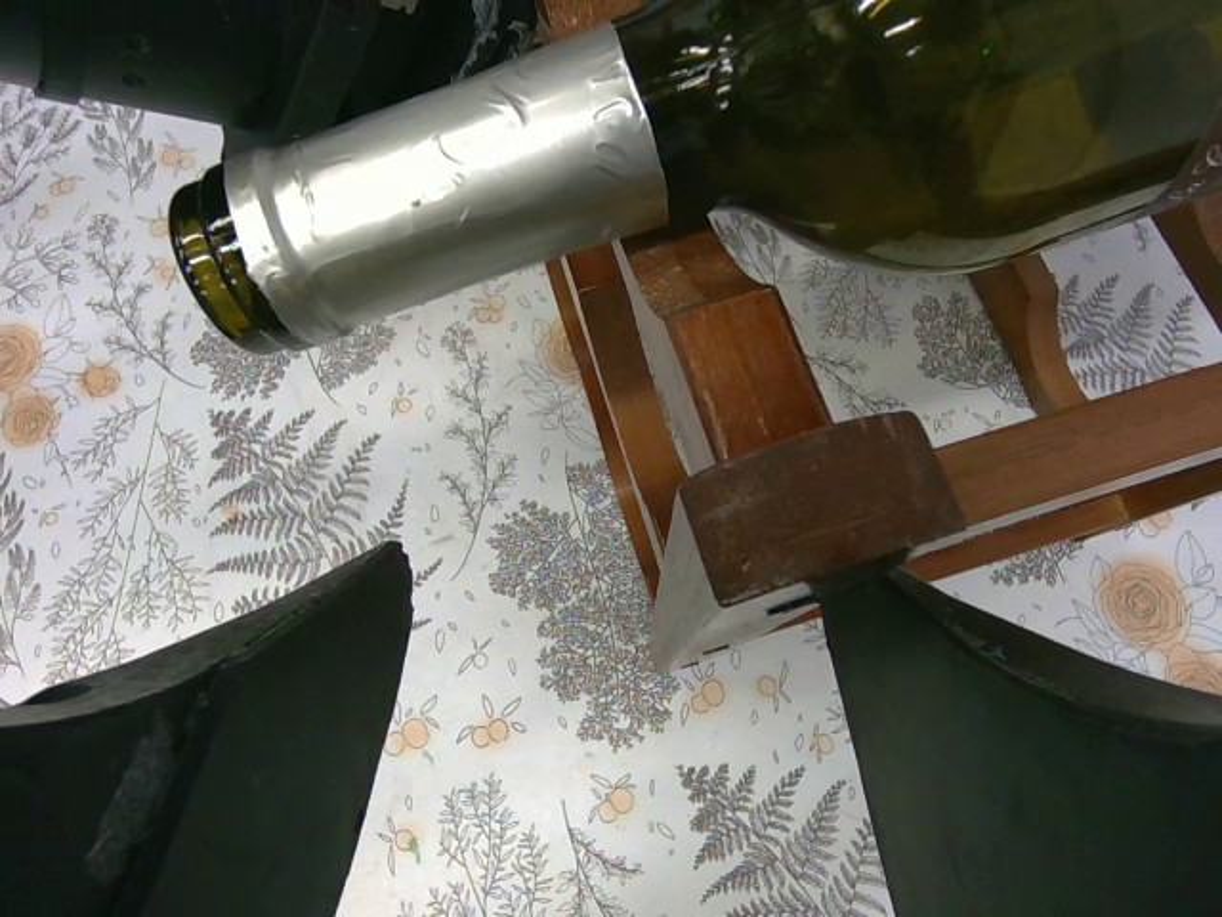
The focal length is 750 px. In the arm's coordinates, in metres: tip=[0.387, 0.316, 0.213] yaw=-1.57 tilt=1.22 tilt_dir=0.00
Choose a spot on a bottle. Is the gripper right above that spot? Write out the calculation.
Bottle: at (909, 134)
Spot straight below the gripper: (621, 663)
Offset right in the image ≈ 0.041 m
Offset up in the image ≈ 0.040 m
Image right, in the arm's axes = (cos(yaw), sin(yaw)) = (cos(-1.57), sin(-1.57)) = (0.001, -1.000)
Image up, in the arm's axes = (-sin(yaw), cos(yaw)) = (1.000, 0.001)
Move = offset right · image right + offset up · image up = 0.041 · (0.001, -1.000) + 0.040 · (1.000, 0.001) = (0.040, -0.041) m
New position = tip + move = (0.387, 0.316) + (0.040, -0.041) = (0.427, 0.275) m
Distance to move = √(0.040² + (-0.041)²) = 0.057 m
Lined up (within 0.02 m)? 0.057 ≥ 0.02, so no
